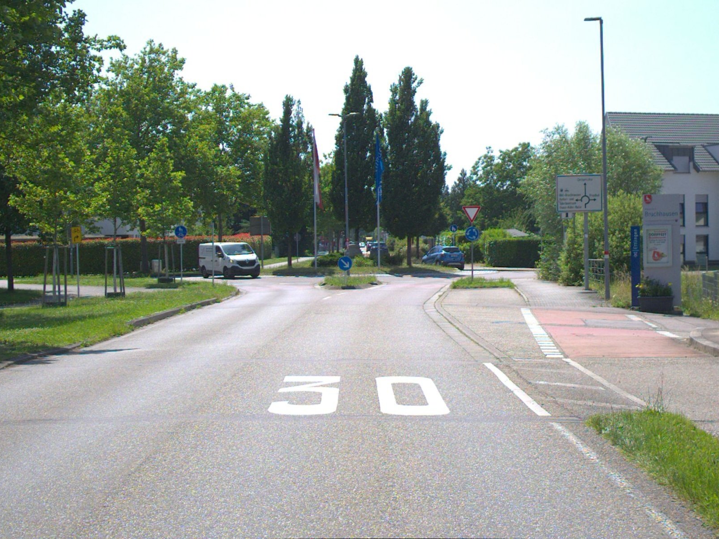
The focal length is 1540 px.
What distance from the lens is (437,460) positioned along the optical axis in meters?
10.6

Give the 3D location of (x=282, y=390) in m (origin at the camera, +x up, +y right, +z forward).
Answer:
(-1.22, -0.78, 15.69)

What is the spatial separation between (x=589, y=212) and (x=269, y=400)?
44.7 meters

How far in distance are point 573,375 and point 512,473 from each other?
782cm

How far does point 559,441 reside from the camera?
1178 centimetres

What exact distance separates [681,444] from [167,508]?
4087 millimetres

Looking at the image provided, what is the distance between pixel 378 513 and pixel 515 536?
94 cm

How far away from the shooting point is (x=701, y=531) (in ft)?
26.3

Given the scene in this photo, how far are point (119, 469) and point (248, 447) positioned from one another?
1.37m

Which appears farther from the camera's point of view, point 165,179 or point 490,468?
point 165,179

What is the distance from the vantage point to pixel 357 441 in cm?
1170

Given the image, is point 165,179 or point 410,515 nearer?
point 410,515

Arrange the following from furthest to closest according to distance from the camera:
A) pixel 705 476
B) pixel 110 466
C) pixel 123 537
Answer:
1. pixel 110 466
2. pixel 705 476
3. pixel 123 537

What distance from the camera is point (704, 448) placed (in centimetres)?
1082

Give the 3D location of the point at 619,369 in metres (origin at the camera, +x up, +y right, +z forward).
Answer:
(-1.21, 3.15, 18.58)

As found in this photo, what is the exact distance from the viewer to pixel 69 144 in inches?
1667

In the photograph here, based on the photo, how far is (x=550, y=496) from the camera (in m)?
9.23

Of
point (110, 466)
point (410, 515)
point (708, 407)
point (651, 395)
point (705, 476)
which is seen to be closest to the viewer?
point (410, 515)

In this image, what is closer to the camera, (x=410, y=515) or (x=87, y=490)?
(x=410, y=515)

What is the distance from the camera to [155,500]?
29.6ft

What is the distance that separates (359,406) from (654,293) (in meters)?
28.8

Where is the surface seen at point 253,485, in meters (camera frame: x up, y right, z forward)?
(-1.32, -0.65, 9.46)

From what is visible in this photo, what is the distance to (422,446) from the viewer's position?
11439 mm
